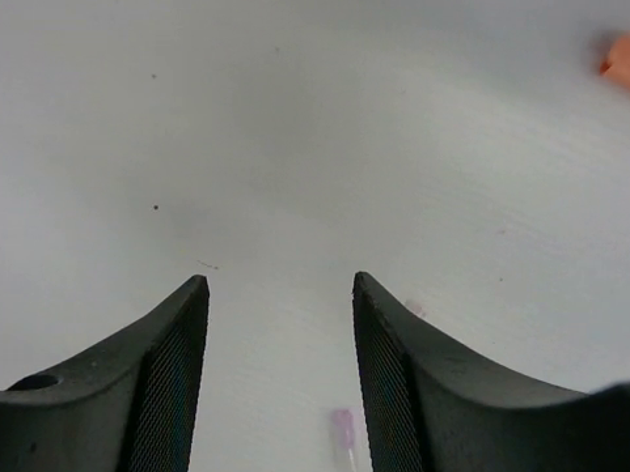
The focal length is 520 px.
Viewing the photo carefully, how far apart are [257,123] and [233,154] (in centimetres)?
2.2

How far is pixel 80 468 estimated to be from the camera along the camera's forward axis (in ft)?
0.196

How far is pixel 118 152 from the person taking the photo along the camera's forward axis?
0.289m

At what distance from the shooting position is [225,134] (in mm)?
284

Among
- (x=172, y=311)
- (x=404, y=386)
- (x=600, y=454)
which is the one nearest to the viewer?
(x=600, y=454)

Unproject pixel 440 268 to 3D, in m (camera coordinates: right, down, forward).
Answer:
(0.070, 0.018, 0.293)

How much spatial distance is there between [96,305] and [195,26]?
0.575 feet

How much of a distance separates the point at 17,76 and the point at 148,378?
272mm

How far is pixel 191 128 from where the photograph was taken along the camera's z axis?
0.934 ft

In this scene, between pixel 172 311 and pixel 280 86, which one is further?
pixel 280 86

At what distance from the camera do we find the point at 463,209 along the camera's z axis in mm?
286

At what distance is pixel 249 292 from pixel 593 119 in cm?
20.8

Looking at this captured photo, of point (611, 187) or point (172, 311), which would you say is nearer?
point (172, 311)

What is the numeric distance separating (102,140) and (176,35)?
7.3cm

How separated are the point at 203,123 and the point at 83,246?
0.105 metres

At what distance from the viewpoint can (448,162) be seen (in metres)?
0.282

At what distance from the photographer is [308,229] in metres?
0.292

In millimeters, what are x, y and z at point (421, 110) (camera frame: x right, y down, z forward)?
(57, -68, 277)

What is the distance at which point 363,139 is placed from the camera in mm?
281

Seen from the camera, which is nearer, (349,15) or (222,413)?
(349,15)

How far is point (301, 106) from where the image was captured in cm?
28.0

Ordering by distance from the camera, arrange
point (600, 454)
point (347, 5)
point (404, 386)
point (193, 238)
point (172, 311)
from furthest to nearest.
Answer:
1. point (193, 238)
2. point (347, 5)
3. point (172, 311)
4. point (404, 386)
5. point (600, 454)

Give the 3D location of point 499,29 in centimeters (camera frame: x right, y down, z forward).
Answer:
(9.5, -10.7, 26.8)
